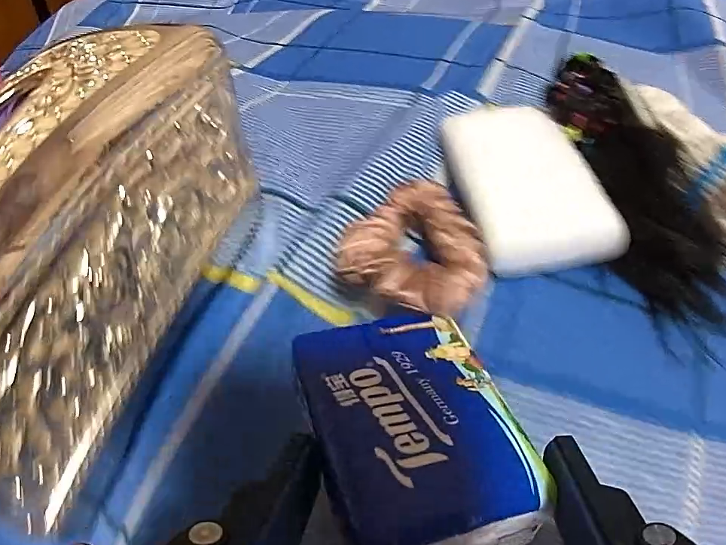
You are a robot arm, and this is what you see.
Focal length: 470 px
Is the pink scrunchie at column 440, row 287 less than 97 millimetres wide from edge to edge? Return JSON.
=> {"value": true}
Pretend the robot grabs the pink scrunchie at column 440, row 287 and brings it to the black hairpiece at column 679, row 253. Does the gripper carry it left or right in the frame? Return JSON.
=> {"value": "right"}
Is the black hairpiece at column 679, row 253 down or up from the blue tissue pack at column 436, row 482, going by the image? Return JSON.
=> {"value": "up"}
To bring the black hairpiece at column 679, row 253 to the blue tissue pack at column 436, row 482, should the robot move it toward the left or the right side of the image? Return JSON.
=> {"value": "left"}
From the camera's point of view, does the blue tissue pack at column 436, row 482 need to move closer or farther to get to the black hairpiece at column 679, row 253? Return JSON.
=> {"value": "farther"}
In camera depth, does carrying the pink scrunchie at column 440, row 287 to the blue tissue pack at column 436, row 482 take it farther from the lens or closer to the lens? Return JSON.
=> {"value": "closer"}
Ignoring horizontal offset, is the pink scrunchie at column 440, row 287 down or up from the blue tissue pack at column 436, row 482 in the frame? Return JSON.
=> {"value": "up"}
